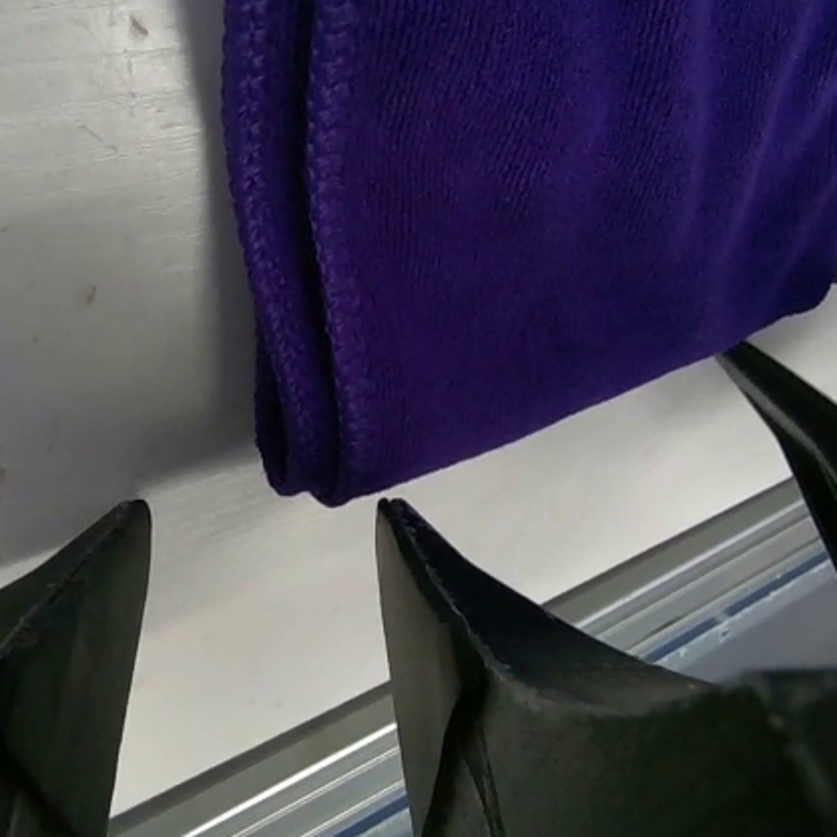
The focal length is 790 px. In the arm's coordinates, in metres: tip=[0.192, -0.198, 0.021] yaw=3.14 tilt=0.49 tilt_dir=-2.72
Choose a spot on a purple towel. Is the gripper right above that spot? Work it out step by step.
Purple towel: at (550, 135)
Where the gripper would land: (238, 463)
Error right in the picture: about 0.051 m
Error up in the picture: about 0.065 m
Picture right, in the arm's axes = (cos(yaw), sin(yaw)) = (cos(3.14), sin(3.14)) = (-1.000, 0.002)
Picture up, in the arm's axes = (-sin(yaw), cos(yaw)) = (-0.002, -1.000)
Move = error right * picture right + error up * picture up = 0.051 * (-1.000, 0.002) + 0.065 * (-0.002, -1.000) = (-0.051, -0.065) m
New position = tip + move = (0.192, -0.198) + (-0.051, -0.065) = (0.141, -0.263) m
Distance to move = sqrt((-0.051)^2 + (-0.065)^2) = 0.083 m
Lined up (within 0.02 m)? 0.083 >= 0.02, so no
